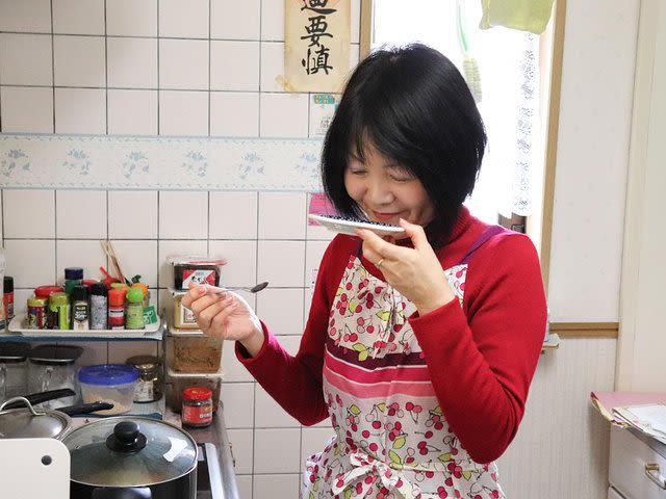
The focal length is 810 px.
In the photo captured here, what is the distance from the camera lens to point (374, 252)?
103cm

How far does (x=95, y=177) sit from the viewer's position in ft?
7.36

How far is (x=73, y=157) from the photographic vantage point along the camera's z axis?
87.8 inches

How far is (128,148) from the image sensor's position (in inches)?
88.6

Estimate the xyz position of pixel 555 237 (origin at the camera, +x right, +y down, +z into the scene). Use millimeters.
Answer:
(670, -36, 2451)

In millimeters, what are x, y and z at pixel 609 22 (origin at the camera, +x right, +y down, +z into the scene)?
(809, -666, 2378)

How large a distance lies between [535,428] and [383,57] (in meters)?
1.67

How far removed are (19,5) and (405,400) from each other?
161 cm

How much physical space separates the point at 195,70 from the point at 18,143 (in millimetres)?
516

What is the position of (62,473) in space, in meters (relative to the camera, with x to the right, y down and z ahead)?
(-0.33, 0.28, 1.01)

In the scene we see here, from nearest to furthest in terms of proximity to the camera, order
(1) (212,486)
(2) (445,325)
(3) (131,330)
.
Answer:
(2) (445,325), (1) (212,486), (3) (131,330)

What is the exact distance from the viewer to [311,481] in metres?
1.35

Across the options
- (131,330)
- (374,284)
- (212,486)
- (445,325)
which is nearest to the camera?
(445,325)

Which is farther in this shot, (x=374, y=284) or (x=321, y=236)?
(x=321, y=236)

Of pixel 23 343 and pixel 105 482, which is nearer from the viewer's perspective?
pixel 105 482

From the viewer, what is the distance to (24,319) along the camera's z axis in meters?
2.17

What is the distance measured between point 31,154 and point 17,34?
0.32m

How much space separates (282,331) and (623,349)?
104cm

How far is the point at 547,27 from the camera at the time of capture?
7.83 feet

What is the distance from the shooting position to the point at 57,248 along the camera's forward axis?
226 centimetres

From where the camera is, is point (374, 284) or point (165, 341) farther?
point (165, 341)

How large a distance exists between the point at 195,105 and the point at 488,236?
1.31 m

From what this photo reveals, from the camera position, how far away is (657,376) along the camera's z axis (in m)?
2.48
